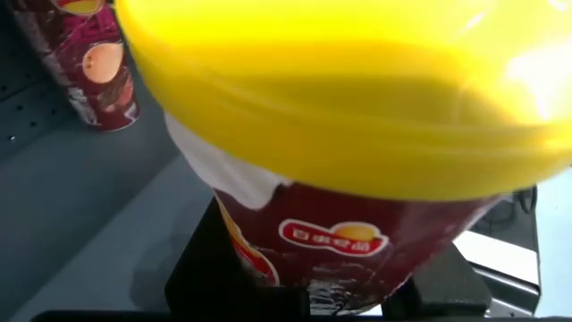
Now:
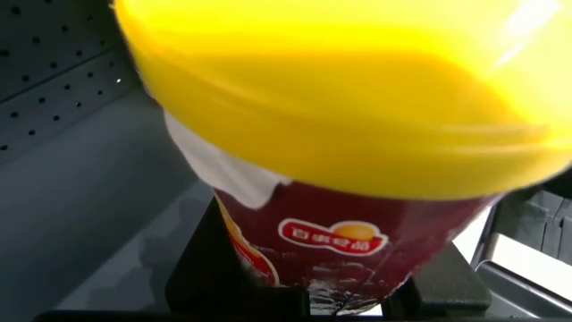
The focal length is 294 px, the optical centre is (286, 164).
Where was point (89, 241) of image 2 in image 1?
[26, 268]
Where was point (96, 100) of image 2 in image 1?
[29, 132]
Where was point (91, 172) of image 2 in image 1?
[27, 201]
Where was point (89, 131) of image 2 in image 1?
[24, 163]
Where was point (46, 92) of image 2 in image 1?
out of view
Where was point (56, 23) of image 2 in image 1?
out of view
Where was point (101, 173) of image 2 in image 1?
[37, 202]
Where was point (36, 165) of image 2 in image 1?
out of view
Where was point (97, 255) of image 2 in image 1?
[35, 280]
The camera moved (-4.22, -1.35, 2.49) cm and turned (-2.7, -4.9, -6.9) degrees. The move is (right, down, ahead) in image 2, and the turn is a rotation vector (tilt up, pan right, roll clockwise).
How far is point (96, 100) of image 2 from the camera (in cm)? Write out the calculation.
Match in image 1: (29, 132)
Lens distortion: small
Corrected for the turn = (29, 132) rotated by (2.7, 4.9, 6.9) degrees = (74, 93)
Shift in x = 74 - 96 = -22 px
Pixels from centre = 74 - 286 = -212 px
Depth = (focal length * move right - pixels from centre * move ahead) / shift = (294 * (-4.22) - (-212) * 2.49) / (-22) = (-1240.68 - (-527.88)) / (-22) = -712.8 / (-22) = 32.4 cm
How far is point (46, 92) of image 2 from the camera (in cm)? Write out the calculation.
Match in image 1: out of view, so can't triangulate
Depth by eye ~ 27.5 cm
